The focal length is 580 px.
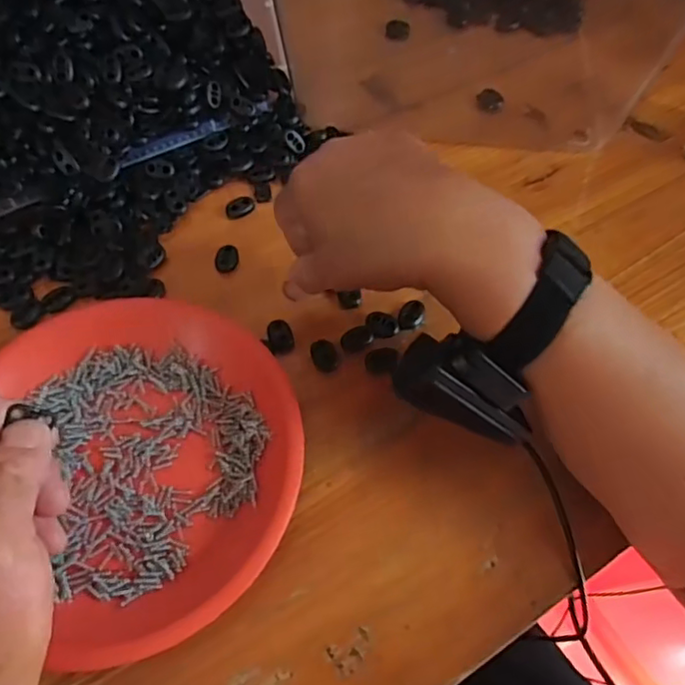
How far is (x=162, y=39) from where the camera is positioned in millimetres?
419

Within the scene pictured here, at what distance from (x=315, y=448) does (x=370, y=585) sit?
0.268 ft

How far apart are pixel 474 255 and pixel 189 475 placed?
19.7cm

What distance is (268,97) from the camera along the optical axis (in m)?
0.454

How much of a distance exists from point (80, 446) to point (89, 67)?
263mm

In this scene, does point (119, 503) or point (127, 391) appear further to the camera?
point (127, 391)

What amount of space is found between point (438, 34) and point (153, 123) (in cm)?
29.3

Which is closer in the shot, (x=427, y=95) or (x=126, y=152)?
(x=126, y=152)

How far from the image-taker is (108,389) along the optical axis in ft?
1.142

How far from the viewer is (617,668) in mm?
810

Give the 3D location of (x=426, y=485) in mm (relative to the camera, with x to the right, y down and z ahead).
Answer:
(47, 80, 322)

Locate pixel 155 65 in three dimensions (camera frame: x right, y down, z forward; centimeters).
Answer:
(-13.6, -20.1, 41.7)

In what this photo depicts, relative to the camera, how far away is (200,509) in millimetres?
314

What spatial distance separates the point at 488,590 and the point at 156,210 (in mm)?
330

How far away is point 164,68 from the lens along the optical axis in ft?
1.368

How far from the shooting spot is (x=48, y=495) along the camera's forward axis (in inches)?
9.47

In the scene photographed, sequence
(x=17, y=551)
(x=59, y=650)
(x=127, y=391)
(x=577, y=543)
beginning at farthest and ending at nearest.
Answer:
(x=127, y=391)
(x=577, y=543)
(x=59, y=650)
(x=17, y=551)

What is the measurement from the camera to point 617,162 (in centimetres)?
45.6

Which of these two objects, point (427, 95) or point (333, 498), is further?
point (427, 95)

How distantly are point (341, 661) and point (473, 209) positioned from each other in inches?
8.87

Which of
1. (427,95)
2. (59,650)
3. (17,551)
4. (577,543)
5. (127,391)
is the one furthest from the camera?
(427,95)

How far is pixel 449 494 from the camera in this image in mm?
320

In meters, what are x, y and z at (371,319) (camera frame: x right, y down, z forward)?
(0.019, -0.015, 0.377)
